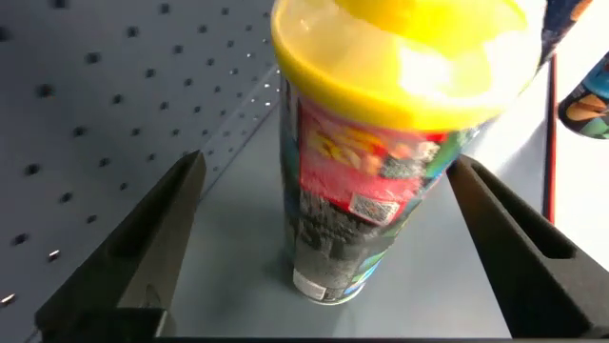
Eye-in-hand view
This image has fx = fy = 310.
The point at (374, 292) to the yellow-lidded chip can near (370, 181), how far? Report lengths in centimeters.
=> about 18.1 centimeters
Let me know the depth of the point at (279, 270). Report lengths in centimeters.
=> about 25.2 centimeters
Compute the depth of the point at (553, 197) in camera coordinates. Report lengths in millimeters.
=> about 299 millimeters
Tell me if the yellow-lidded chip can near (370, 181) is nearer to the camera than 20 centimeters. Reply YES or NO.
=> YES
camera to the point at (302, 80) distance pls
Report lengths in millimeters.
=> about 74 millimeters
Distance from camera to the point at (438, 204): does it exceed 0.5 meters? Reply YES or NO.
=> NO
